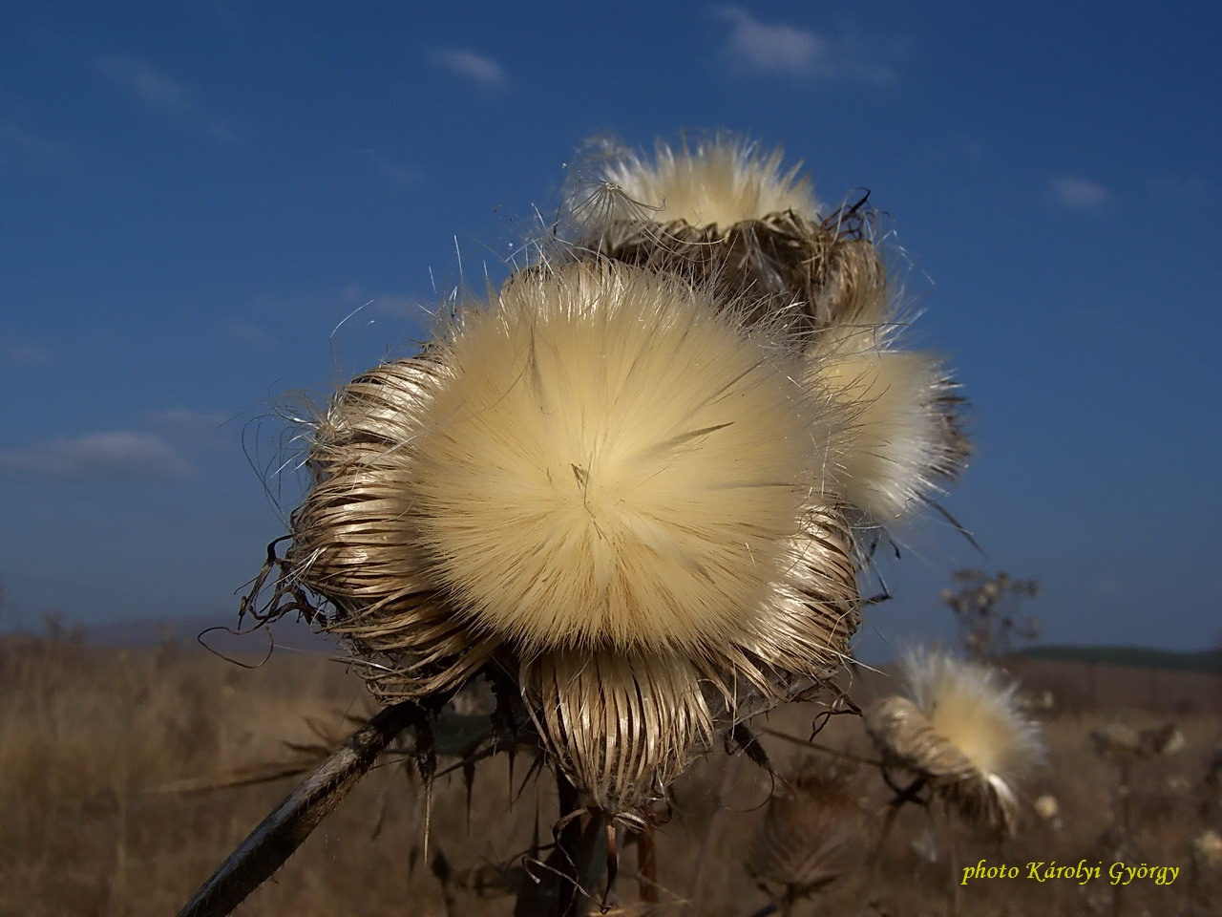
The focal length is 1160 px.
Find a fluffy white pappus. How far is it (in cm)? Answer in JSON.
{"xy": [610, 463], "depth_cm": 12.9}
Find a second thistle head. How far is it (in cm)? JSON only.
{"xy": [958, 734], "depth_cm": 26.6}
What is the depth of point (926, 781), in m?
0.259
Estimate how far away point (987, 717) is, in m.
0.268
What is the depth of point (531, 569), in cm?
12.7
